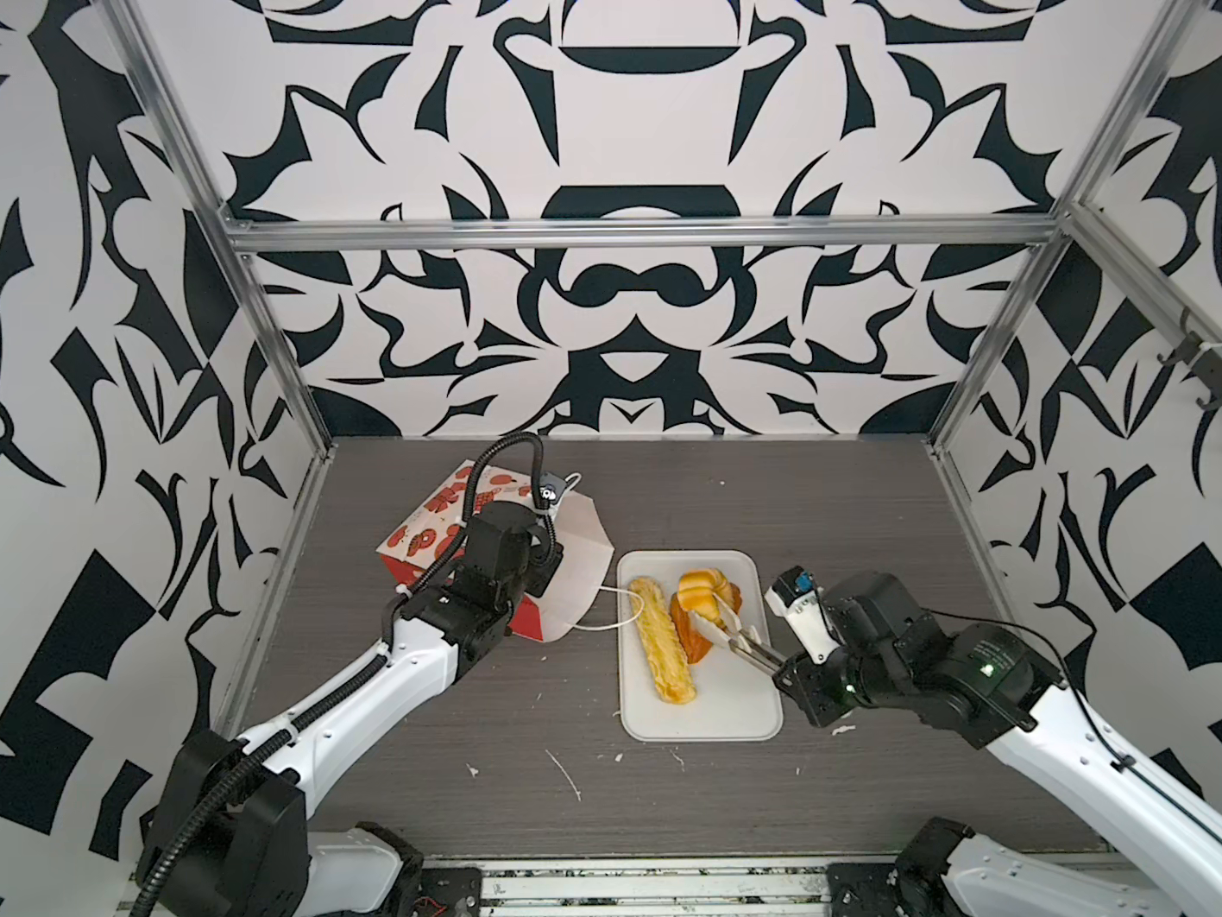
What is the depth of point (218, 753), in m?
0.432
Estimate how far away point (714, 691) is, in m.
0.912
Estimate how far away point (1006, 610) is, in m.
1.052
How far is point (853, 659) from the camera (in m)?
0.601
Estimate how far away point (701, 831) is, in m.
0.803
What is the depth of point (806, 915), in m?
0.747
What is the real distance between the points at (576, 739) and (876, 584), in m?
0.498
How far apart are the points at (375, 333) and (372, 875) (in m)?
0.818
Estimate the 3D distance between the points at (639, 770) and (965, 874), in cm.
37.8
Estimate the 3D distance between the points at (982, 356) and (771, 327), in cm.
36.3
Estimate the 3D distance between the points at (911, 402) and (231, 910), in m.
1.217
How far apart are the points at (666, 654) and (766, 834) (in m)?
0.253
